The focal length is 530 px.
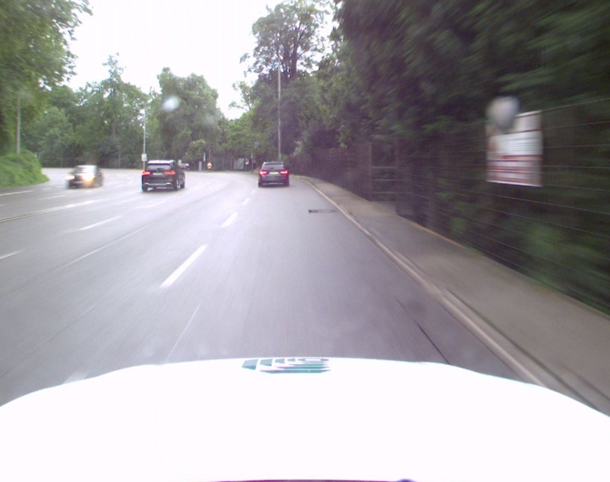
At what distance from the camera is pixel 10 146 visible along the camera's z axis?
48480mm

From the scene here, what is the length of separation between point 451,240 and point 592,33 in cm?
395

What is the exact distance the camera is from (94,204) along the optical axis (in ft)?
59.9

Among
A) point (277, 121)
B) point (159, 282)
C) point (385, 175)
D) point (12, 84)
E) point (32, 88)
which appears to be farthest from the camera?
point (277, 121)

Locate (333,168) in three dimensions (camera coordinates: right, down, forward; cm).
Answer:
(156, -402, 2965)

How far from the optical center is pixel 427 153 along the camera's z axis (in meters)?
10.2

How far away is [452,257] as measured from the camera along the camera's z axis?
7.67m

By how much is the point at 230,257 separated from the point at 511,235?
423 cm

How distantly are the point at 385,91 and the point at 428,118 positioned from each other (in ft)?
6.59

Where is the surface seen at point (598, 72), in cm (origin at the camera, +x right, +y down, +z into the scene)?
(350, -199, 632)

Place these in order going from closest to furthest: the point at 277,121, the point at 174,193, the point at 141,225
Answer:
the point at 141,225 < the point at 174,193 < the point at 277,121

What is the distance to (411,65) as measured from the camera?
7.88m

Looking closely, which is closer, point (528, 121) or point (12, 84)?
point (528, 121)

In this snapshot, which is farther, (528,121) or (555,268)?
(528,121)

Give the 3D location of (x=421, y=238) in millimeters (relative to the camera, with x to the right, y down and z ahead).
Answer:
(2008, -73, 9547)

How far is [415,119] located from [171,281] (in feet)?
18.1

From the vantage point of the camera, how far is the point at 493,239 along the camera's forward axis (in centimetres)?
887

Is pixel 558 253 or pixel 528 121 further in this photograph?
pixel 528 121

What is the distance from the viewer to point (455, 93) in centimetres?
815

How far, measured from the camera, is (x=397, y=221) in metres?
11.8

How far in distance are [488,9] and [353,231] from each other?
17.9 feet

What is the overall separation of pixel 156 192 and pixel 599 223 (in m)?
22.1

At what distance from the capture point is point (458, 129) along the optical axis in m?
8.49
